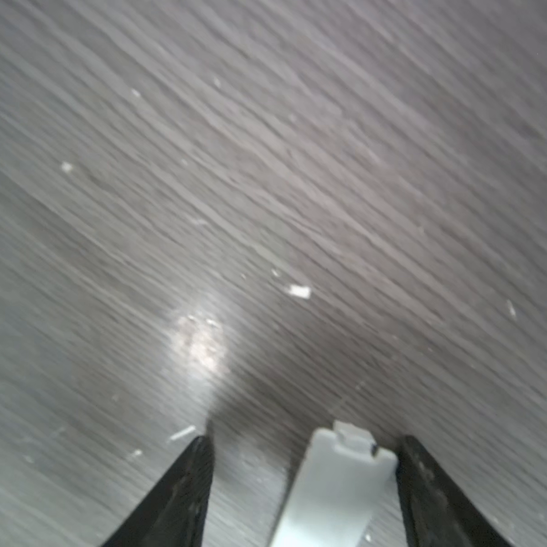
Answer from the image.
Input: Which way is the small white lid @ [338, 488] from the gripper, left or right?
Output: Right
